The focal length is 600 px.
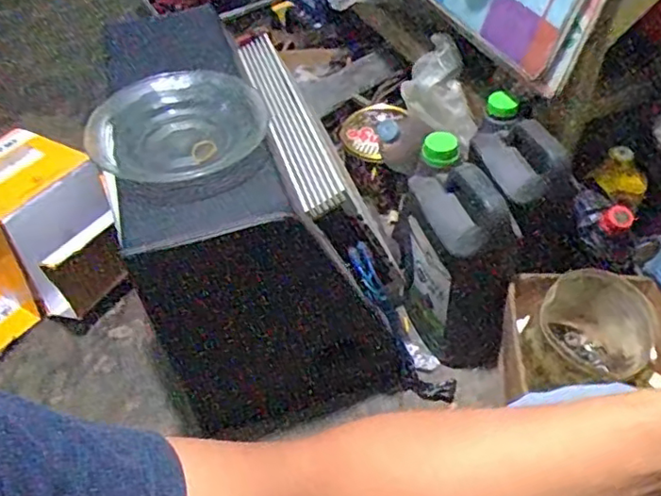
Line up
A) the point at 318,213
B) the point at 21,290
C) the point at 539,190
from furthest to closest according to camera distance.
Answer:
the point at 21,290
the point at 539,190
the point at 318,213

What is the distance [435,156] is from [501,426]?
1.955 ft

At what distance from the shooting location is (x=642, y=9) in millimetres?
804

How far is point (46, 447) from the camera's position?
1.035 feet

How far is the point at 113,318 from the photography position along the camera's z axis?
1.06m

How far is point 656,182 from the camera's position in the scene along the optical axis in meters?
0.96

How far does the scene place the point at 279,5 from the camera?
1.73 metres

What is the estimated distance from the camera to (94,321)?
1.06 m

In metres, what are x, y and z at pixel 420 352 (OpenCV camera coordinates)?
(0.149, 0.173, 1.007)

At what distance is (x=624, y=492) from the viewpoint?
0.30 meters

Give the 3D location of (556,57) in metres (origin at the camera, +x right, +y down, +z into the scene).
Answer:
(0.303, -0.254, 0.809)

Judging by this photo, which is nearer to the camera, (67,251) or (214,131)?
(214,131)

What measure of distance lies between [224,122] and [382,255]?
0.28 metres

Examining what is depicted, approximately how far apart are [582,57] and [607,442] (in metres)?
0.66

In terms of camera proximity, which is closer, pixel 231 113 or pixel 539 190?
pixel 231 113

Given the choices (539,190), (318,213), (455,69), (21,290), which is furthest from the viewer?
(21,290)

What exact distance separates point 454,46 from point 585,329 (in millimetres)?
497

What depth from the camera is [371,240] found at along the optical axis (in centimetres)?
83.0

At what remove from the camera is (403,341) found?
1010 mm

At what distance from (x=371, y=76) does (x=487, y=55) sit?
1.758 feet

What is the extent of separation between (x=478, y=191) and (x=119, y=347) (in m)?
0.68

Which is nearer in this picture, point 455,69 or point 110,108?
point 110,108

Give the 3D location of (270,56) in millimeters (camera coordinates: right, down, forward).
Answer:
(-101, -323, 1017)
